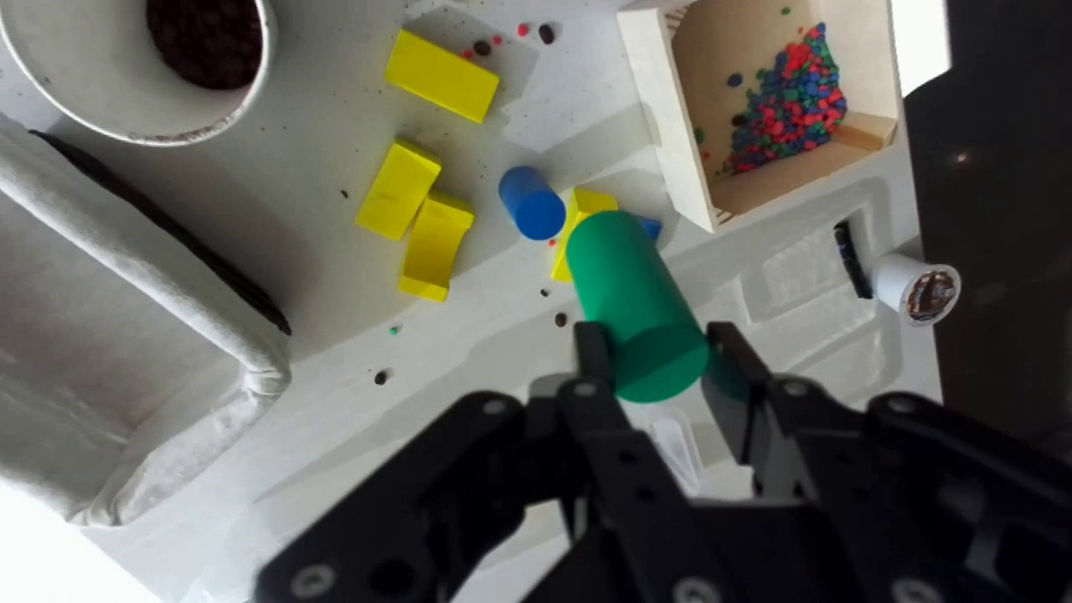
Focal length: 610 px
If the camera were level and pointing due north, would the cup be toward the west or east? west
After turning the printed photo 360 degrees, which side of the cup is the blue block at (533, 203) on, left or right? right
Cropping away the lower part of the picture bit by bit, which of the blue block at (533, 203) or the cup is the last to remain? the cup
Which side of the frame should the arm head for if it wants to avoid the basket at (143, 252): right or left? right
